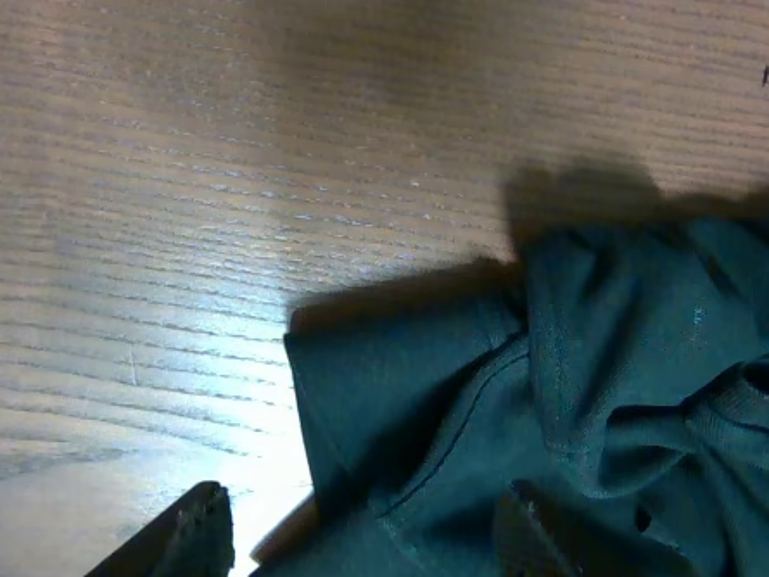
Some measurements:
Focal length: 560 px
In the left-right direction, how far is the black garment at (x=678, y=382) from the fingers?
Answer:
Right by 9.1cm.
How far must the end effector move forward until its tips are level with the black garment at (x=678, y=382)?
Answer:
Around 6.6cm.
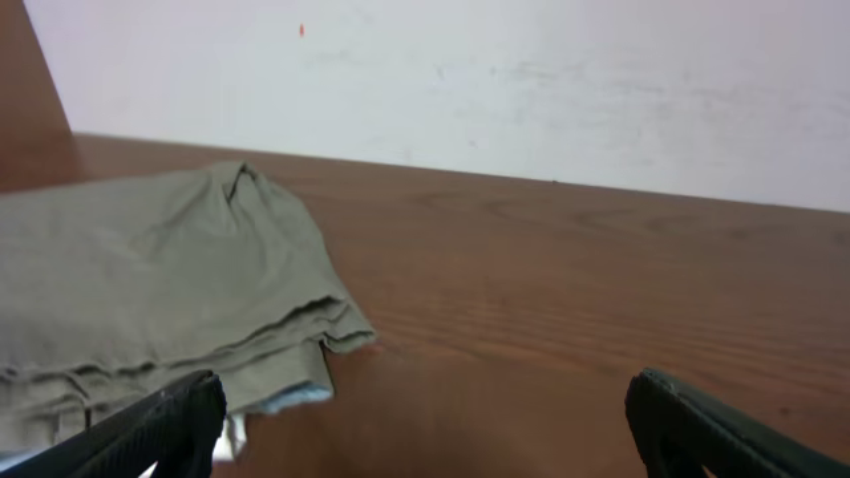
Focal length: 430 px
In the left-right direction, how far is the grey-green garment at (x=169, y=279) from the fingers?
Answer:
Left by 17.5cm.
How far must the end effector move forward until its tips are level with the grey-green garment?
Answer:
Around 17.7cm.
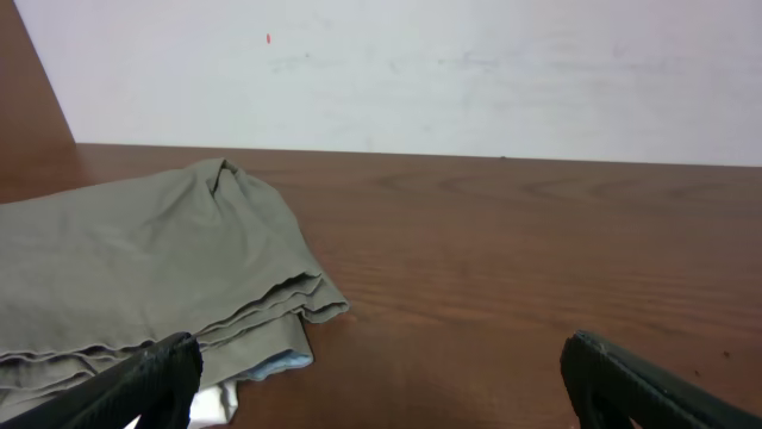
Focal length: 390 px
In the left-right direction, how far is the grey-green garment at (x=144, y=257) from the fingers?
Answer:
Left by 18.4cm.
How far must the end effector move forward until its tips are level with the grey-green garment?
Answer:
Around 18.0cm.
